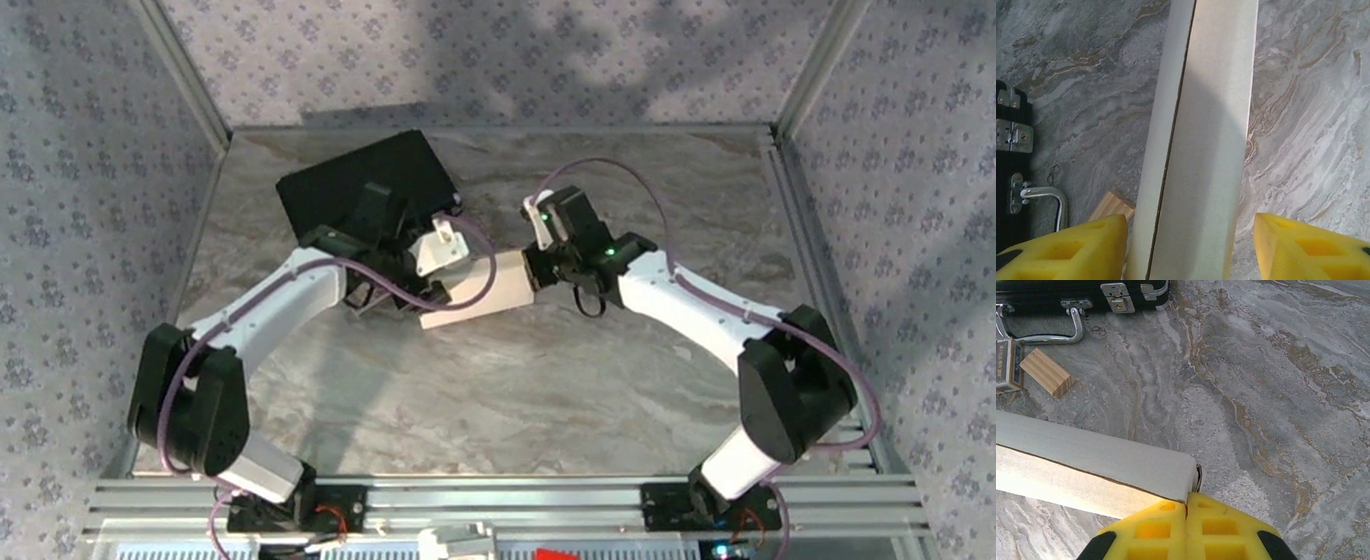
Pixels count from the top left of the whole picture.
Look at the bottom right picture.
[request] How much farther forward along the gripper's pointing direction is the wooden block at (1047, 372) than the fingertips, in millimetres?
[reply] Around 181 mm
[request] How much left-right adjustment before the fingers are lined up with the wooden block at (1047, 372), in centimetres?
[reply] 15.1 cm to the left
